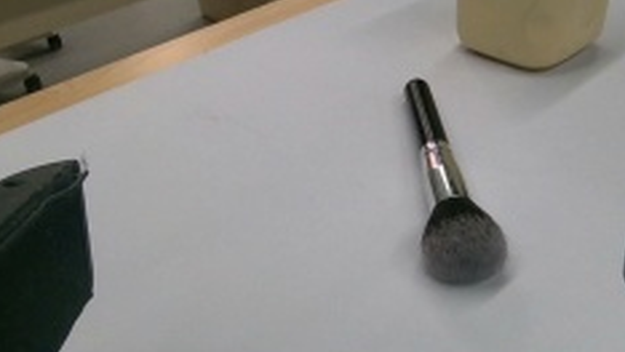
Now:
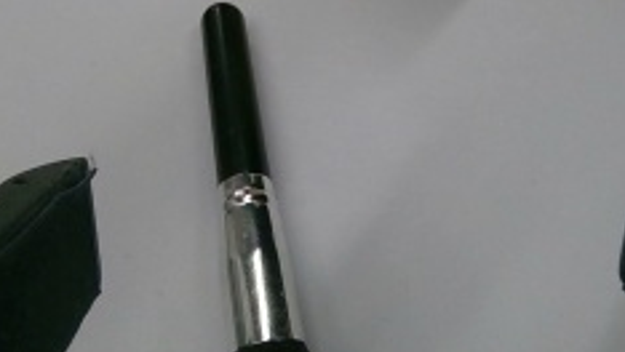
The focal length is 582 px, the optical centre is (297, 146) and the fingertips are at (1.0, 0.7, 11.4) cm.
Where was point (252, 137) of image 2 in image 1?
[439, 131]
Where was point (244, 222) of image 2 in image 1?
[436, 155]
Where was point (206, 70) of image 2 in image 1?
[409, 107]
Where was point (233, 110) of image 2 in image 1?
[426, 122]
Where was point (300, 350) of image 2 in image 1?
[470, 203]
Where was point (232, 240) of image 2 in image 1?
[431, 161]
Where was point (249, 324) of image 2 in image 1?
[441, 192]
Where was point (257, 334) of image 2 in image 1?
[446, 195]
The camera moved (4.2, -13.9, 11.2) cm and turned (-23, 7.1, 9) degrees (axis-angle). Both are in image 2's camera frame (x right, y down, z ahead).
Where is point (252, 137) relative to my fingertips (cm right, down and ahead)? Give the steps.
Match in image 1: (439, 131)
Lens distortion: small
With the camera's turn undone = (439, 131) rotated by (23, -7.1, -9) degrees = (351, -134)
Disparity in y = -134 - 137 = -271 px
Pixels from centre = -134 - 146 = -280 px
Depth = (focal length * move down - pixels from centre * move ahead) / disparity = (582 * (-13.9) - (-280) * 11.2) / (-271) = (-8089.8 - (-3136)) / (-271) = -4953.8 / (-271) = 18.3 cm
Right of the camera = (x - centre x) * depth / focal length = (252 - 297) * 18.3 / 582 = -1.4 cm
Down from the camera = (y - centre y) * depth / focal length = (137 - 146) * 18.3 / 582 = -0.3 cm
From the fingertips = (right, down, depth) - fingertips = (-1.4, -0.3, 18.3) - (1.0, 0.7, 11.4) = (-2.4, -1.0, 6.9) cm
Would closing now pinch that exact spot? no
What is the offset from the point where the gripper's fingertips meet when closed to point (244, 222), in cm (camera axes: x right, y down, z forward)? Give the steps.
Match in image 1: (436, 155)
Lens distortion: small
With the camera's turn undone = (436, 155) rotated by (23, -7.1, -9) degrees = (350, -106)
Disparity in y = -106 - 222 = -328 px
Pixels from centre = -106 - 146 = -252 px
Depth = (focal length * move down - pixels from centre * move ahead) / disparity = (582 * (-13.9) - (-252) * 11.2) / (-328) = (-8089.8 - (-2822.4)) / (-328) = -5267.4 / (-328) = 16.1 cm
Right of the camera = (x - centre x) * depth / focal length = (244 - 297) * 16.1 / 582 = -1.5 cm
Down from the camera = (y - centre y) * depth / focal length = (222 - 146) * 16.1 / 582 = 2.1 cm
From the fingertips = (right, down, depth) - fingertips = (-1.5, 2.1, 16.1) - (1.0, 0.7, 11.4) = (-2.5, 1.4, 4.7) cm
Would closing now pinch that exact spot? no
